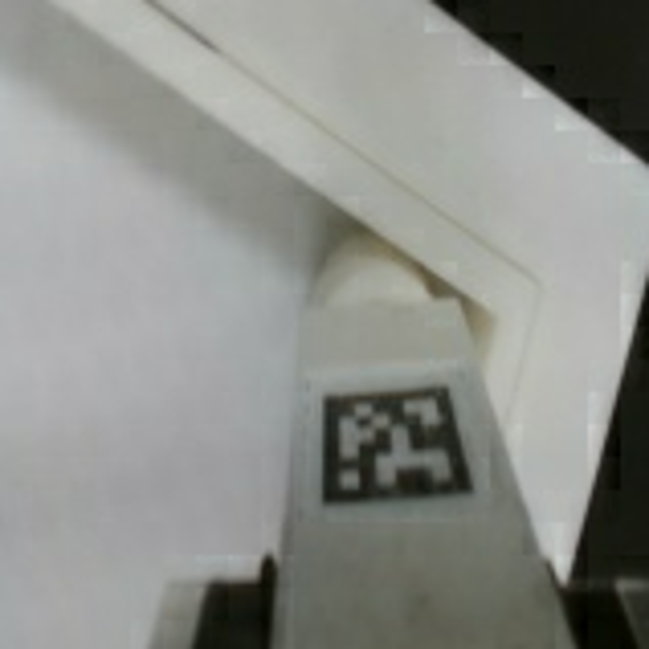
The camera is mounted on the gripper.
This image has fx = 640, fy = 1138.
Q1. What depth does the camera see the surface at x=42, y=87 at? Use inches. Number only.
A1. 5.8

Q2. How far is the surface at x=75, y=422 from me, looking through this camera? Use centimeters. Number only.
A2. 15.9

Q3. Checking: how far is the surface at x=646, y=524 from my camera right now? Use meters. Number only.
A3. 0.166

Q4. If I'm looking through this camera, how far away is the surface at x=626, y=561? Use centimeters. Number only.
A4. 16.7

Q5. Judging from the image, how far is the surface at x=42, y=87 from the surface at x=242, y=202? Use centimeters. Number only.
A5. 4.6

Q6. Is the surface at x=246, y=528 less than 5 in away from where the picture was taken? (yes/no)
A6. No

